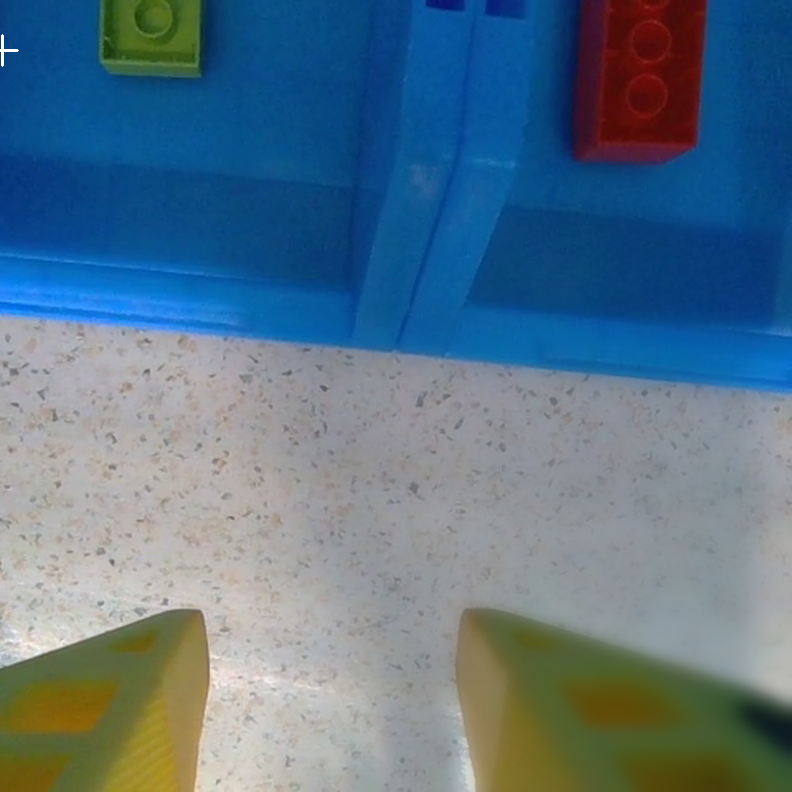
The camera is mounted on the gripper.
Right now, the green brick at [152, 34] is 20 cm from the gripper tips.
